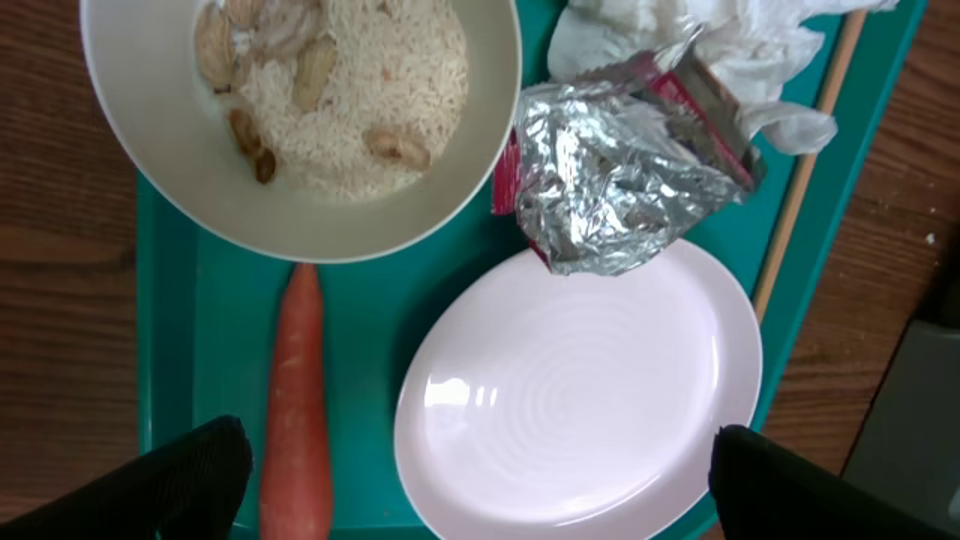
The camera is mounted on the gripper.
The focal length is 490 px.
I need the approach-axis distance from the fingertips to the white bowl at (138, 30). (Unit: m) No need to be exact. approximately 0.08 m
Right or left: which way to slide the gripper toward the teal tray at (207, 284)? left
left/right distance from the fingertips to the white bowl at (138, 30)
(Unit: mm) 97 mm to the left
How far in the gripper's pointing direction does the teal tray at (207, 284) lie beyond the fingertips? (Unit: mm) approximately 101 mm
